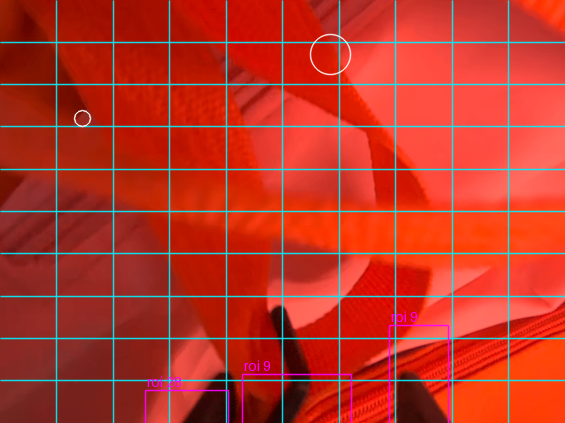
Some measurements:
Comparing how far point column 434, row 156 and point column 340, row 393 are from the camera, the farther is point column 340, row 393.
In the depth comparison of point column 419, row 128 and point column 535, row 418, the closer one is point column 419, row 128.
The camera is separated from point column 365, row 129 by 87 millimeters.
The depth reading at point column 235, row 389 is 97 millimeters.
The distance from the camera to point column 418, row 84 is 91 millimeters.
